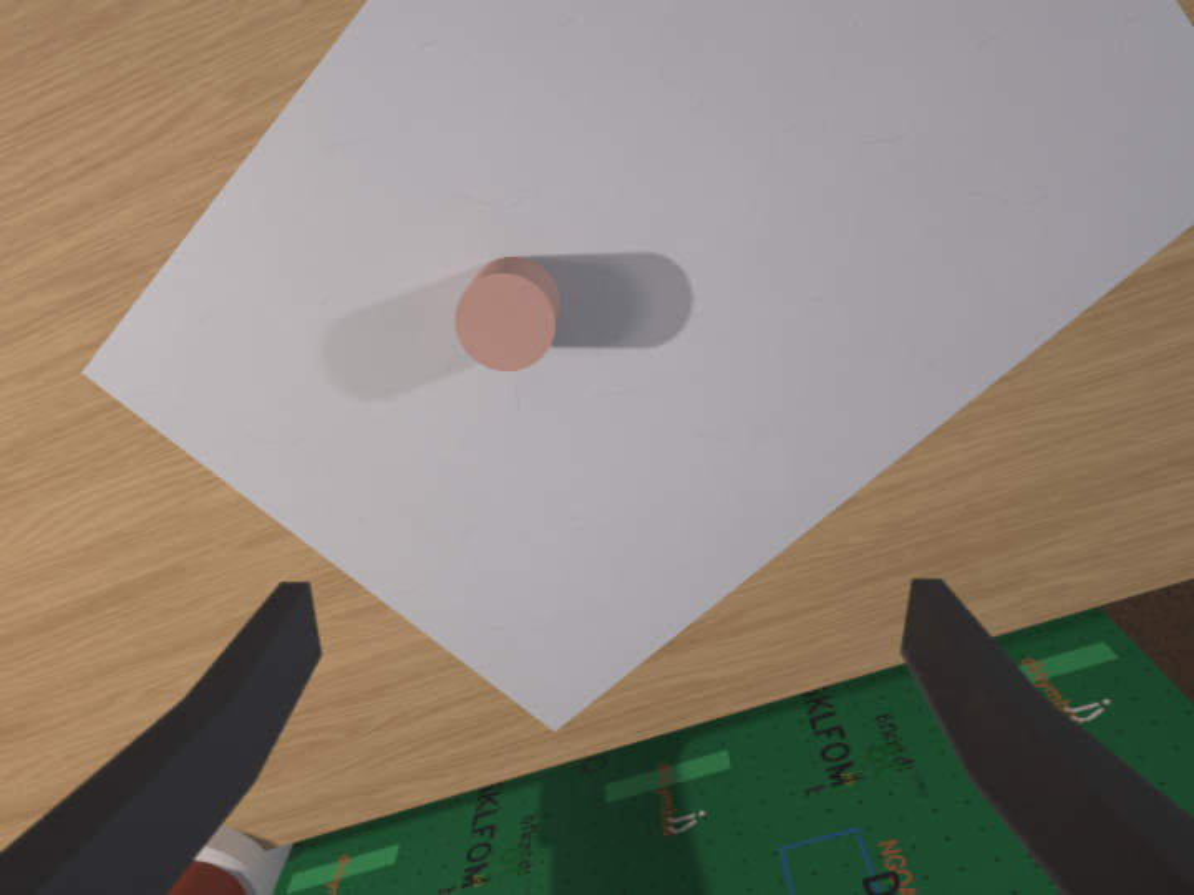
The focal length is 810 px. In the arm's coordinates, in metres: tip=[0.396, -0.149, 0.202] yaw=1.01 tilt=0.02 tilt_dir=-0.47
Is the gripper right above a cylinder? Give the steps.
Cylinder: pixel (508, 314)
Going straight down, the gripper lands at: (605, 264)
Error right in the image: about -0.042 m
Error up in the image: about -0.014 m
Image right, in the arm's axes = (cos(yaw), sin(yaw)) = (cos(1.01), sin(1.01)) = (0.532, 0.847)
Image up, in the arm's axes = (-sin(yaw), cos(yaw)) = (-0.847, 0.532)
Move = error right * image right + error up * image up = -0.042 * (0.532, 0.847) + (-0.014) * (-0.847, 0.532) = (-0.010, -0.043) m
New position = tip + move = (0.396, -0.149) + (-0.010, -0.043) = (0.386, -0.192) m
Length of the move = sqrt((-0.010)^2 + (-0.043)^2) = 0.044 m
Lined up (within 0.02 m)? 0.044 >= 0.02, so no
